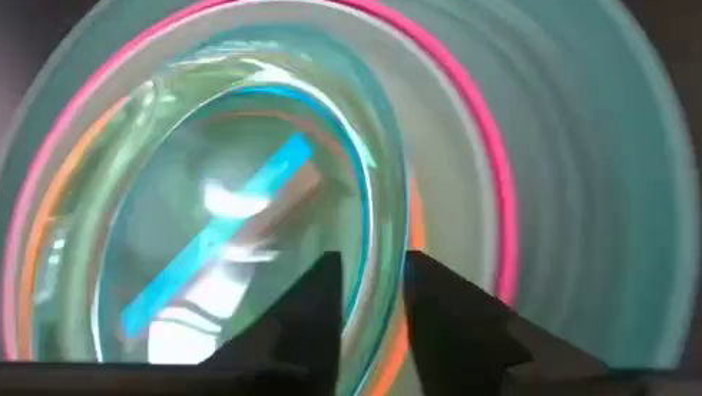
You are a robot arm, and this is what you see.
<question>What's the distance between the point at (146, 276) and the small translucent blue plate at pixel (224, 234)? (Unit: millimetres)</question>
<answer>Looks like 34mm.</answer>
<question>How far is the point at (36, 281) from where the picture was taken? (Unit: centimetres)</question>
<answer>Approximately 18.0cm.</answer>
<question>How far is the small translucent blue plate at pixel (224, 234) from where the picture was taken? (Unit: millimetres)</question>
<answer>Roughly 176mm.</answer>
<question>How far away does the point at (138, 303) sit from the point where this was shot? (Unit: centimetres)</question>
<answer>17.0cm from the camera.</answer>
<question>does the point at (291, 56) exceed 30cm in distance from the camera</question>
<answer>no</answer>
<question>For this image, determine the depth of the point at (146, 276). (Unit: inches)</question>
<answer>About 6.8in.</answer>
